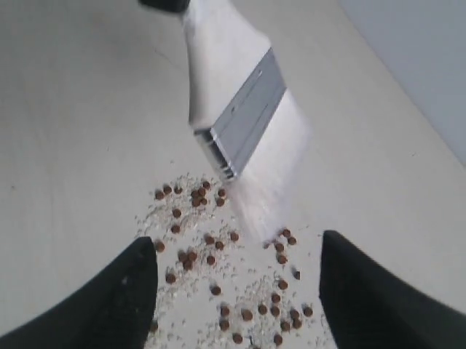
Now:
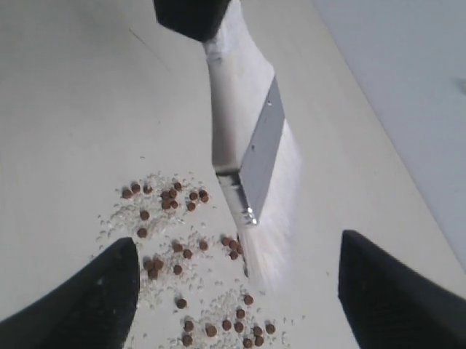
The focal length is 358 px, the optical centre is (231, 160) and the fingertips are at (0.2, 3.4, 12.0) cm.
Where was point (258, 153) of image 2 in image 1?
[240, 115]
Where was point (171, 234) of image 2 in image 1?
[203, 228]
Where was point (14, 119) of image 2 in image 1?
[60, 138]
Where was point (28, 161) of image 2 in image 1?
[72, 174]
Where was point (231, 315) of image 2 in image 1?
[267, 300]
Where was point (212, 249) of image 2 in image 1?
[243, 240]
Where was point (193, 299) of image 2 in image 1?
[227, 287]
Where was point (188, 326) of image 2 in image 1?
[225, 311]
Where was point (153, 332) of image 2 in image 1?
[192, 318]
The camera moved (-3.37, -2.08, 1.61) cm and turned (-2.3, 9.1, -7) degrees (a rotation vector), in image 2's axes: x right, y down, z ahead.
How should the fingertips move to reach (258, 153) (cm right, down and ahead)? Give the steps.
Same point in image 1: (240, 115)
Lens distortion: small
Without the rotation = (240, 115) rotated by (2.3, -9.1, 7) degrees = (189, 98)
Parallax in x = 189 − 258 = -69 px
Pixels from centre = 189 − 231 = -42 px
Depth = (focal length × move right − pixels from centre × move ahead) / parallax = (358 × (-3.37) − (-42) × 1.61) / (-69) = (-1206.46 − (-67.62)) / (-69) = -1138.84 / (-69) = 16.5 cm
Right of the camera = (x − centre x) × depth / focal length = (258 − 231) × 16.5 / 358 = 1.2 cm
Down from the camera = (y − centre y) × depth / focal length = (153 − 160) × 16.5 / 358 = -0.3 cm
Offset = (right, down, depth) − fingertips = (1.2, -0.3, 16.5) − (0.2, 3.4, 12.0) = (1.0, -3.7, 4.5) cm
Between the fingers? no
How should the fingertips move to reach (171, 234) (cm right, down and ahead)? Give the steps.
Same point in image 1: (203, 228)
Lens distortion: small
Without the rotation = (203, 228) rotated by (2.3, -9.1, 7) degrees = (138, 207)
Parallax in x = 138 − 171 = -33 px
Pixels from centre = 138 − 231 = -93 px
Depth = (focal length × move right − pixels from centre × move ahead) / parallax = (358 × (-3.37) − (-93) × 1.61) / (-33) = (-1206.46 − (-149.73)) / (-33) = -1056.73 / (-33) = 32.0 cm
Right of the camera = (x − centre x) × depth / focal length = (171 − 231) × 32.0 / 358 = -5.4 cm
Down from the camera = (y − centre y) × depth / focal length = (234 − 160) × 32.0 / 358 = 6.6 cm
Offset = (right, down, depth) − fingertips = (-5.4, 6.6, 32.0) − (0.2, 3.4, 12.0) = (-5.6, 3.2, 20.0) cm
Between the fingers? no
